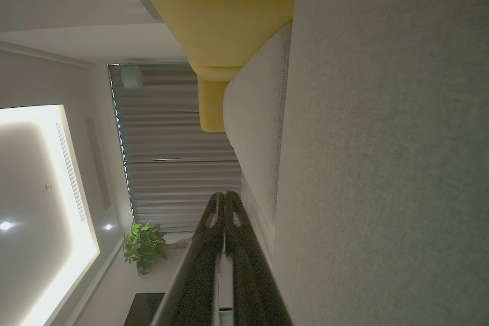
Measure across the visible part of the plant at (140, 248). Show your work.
True size: about 60.2 cm
Edge pixels: (123, 250), (162, 247)
Size in the image = sqrt((162 - 123)^2 + (250 - 247)^2) = 39 px
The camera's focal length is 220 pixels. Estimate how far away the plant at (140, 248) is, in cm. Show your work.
Depth = focal length * true size / size in the image = 220 * 60.2 / 39 = 339.6 cm
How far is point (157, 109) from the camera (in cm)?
361.4
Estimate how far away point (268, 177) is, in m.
0.64
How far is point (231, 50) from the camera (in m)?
0.93
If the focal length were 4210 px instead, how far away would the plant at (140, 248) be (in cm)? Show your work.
Depth = focal length * true size / size in the image = 4210 * 60.2 / 39 = 6498.5 cm
